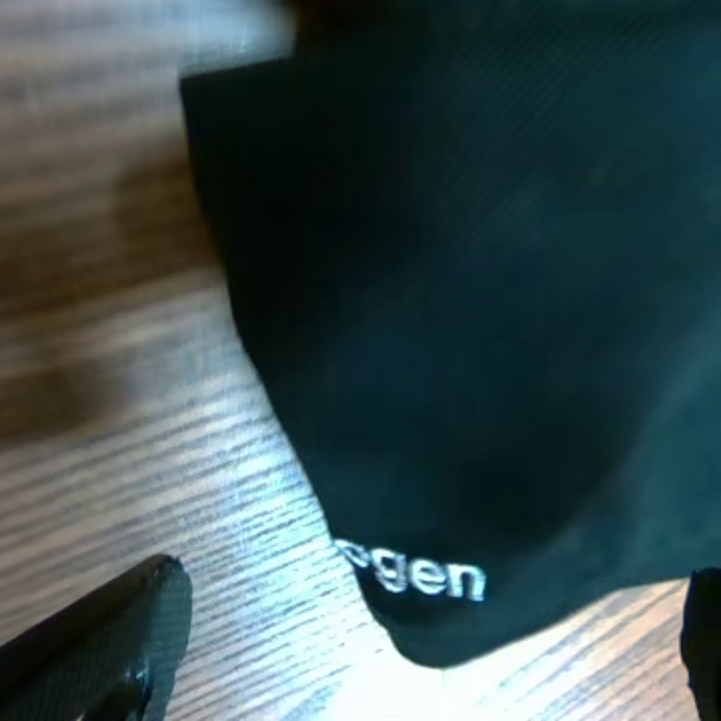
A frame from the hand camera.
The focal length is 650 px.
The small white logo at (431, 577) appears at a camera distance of 10.9 centimetres.
